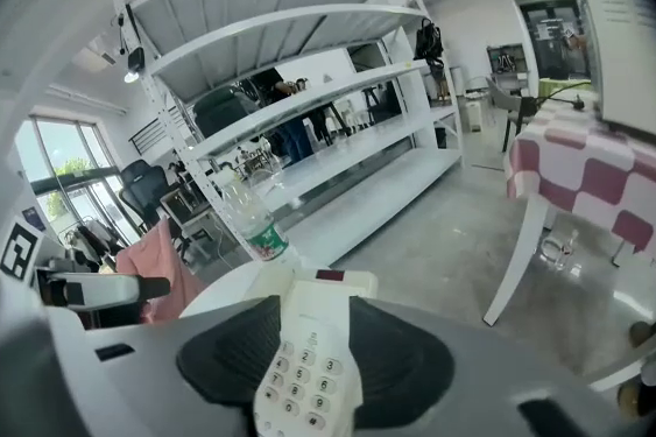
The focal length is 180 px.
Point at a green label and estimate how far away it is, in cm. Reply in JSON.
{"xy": [270, 242], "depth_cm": 29.2}
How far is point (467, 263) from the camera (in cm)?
76.2
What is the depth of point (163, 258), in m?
0.869
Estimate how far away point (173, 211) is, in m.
1.297
